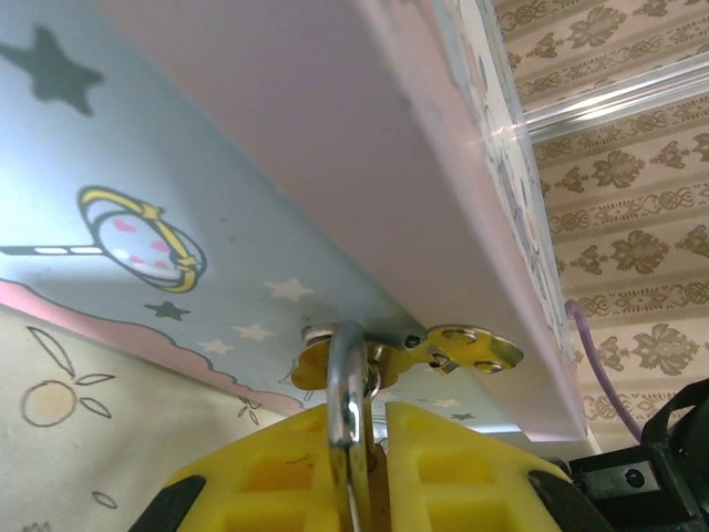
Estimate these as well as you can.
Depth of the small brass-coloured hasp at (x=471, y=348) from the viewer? I'd estimate 7.8 cm.
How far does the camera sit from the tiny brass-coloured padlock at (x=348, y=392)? Around 6.6 cm.
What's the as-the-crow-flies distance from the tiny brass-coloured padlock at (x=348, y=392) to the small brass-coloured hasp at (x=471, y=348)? Around 2.5 cm, point to point.
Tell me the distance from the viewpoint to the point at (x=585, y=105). Its depth is about 70.3 cm.
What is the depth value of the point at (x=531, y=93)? Roughly 70.5 cm from the viewpoint.
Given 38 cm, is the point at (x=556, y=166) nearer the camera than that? no
